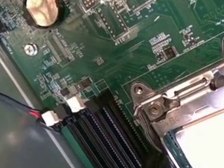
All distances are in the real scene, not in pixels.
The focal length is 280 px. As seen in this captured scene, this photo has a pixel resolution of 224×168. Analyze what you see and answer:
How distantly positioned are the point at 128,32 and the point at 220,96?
0.058 m

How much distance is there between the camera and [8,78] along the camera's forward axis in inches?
6.89

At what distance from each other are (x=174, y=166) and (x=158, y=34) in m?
0.078

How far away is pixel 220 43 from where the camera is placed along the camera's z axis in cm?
13.5

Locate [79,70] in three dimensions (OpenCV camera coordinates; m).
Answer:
(-0.019, -0.008, 0.167)

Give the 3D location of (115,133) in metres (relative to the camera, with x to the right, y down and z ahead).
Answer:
(0.002, 0.030, 0.168)

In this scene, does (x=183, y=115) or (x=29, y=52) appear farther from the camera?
(x=29, y=52)

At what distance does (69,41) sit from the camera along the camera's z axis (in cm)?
16.3

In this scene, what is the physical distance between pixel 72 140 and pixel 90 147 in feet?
0.045

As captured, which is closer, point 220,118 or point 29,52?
point 220,118

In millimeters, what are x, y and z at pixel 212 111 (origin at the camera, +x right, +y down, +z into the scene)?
(52, 14, 140)

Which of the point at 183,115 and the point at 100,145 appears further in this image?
the point at 100,145

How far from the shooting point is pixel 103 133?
171 mm

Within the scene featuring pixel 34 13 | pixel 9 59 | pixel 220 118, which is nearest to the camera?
pixel 220 118

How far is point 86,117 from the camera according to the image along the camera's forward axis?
170 mm

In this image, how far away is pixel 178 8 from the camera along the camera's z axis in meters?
0.137

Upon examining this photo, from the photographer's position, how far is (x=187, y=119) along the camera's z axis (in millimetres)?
145

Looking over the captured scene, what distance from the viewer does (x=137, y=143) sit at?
0.544ft

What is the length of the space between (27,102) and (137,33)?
0.083m

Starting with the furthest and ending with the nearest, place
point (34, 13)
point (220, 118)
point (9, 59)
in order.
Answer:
1. point (9, 59)
2. point (34, 13)
3. point (220, 118)

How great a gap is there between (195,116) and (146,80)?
33 millimetres

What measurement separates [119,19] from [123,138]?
7.0 cm

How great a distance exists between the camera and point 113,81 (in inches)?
6.37
